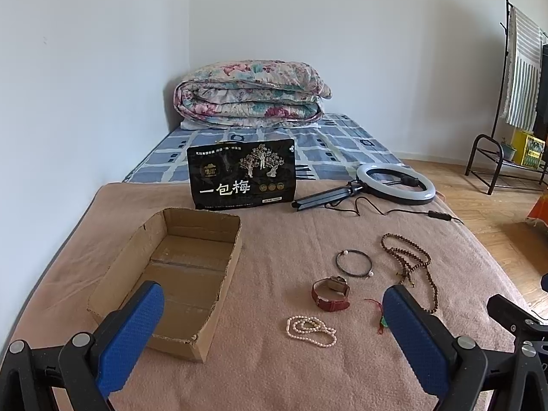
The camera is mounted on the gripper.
**Which way should the cardboard box located at <187, 251> slide to reach the farther side edge of the photo, right or left?**
right

**Would the cardboard box located at <187, 251> sit on the left once the photo is rotated through 180 degrees?**
no

